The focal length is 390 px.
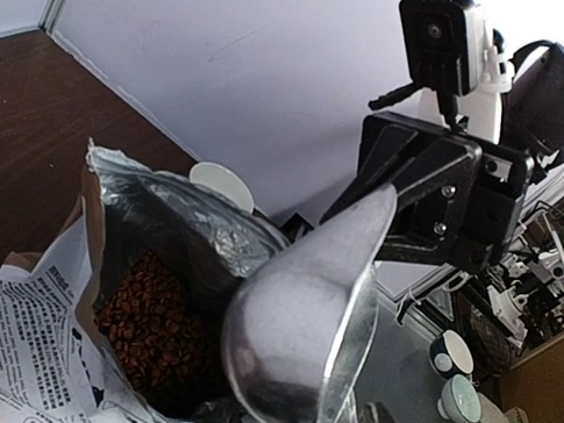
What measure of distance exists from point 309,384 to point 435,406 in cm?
75.0

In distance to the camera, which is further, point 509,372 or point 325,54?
point 509,372

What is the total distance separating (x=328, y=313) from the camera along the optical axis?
90 millimetres

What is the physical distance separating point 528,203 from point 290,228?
19.07 inches

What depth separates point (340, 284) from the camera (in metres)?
0.096

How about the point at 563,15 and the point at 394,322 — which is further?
the point at 394,322

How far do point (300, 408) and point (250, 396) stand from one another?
0.52 inches

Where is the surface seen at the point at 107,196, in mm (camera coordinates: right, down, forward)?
(-102, -9, 214)

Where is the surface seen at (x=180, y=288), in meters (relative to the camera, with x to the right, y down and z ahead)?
(-0.086, 0.066, 0.322)

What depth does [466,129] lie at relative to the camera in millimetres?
192

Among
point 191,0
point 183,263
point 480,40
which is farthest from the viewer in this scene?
point 191,0

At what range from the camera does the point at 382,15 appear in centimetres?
58.3

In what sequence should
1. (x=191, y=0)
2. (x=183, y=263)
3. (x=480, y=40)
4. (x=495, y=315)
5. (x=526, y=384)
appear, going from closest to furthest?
(x=480, y=40), (x=183, y=263), (x=191, y=0), (x=495, y=315), (x=526, y=384)

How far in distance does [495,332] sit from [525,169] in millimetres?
1465

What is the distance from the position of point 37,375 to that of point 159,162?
1.647 ft

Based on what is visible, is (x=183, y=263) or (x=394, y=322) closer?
(x=183, y=263)

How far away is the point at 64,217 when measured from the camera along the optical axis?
46.0cm

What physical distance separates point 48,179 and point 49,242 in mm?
105

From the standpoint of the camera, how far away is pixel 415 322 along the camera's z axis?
0.843 metres

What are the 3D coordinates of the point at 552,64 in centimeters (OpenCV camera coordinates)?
(16.5, -9.1, 18.8)

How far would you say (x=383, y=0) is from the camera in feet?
1.876

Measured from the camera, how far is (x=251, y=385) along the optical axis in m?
0.089

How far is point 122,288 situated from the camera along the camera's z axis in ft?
0.978
